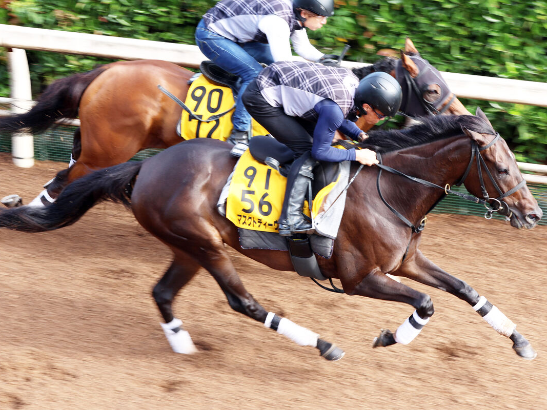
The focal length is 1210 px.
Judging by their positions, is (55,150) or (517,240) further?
(55,150)

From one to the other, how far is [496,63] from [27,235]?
5.13 m

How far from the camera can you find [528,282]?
1035 centimetres

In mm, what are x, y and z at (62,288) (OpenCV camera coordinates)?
(-1697, 669, 9714)

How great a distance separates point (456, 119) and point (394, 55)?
5.62 metres

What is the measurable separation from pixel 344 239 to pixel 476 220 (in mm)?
5237

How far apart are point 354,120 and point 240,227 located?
1.36m

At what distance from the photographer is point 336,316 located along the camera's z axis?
368 inches

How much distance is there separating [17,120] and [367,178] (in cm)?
458

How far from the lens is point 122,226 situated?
12.0 m

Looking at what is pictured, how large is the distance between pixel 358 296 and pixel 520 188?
3112mm

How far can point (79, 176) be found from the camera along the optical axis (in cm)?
1052

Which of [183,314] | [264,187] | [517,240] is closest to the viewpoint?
[264,187]

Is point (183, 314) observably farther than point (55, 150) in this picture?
No

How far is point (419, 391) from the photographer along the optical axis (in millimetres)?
7584

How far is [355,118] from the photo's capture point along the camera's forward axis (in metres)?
8.43

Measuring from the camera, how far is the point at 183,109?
392 inches

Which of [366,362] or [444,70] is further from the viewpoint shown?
[444,70]

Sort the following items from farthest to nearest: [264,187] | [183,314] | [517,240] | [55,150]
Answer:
[55,150], [517,240], [183,314], [264,187]

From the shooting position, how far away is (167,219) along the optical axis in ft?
25.7

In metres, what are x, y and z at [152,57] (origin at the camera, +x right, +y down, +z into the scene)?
(-1.21, -1.47, 12.08)

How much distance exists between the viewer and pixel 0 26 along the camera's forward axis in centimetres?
1263

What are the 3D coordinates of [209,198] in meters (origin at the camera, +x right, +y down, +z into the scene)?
(-0.41, -0.04, 7.82)
